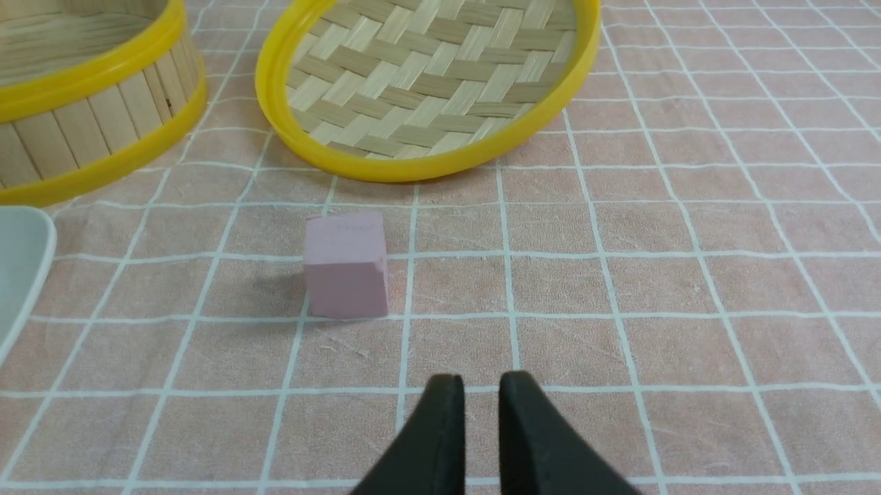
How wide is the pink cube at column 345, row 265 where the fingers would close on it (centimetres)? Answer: 3.5cm wide.
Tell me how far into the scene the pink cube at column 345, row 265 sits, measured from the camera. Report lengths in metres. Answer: Roughly 0.262m from the viewpoint.
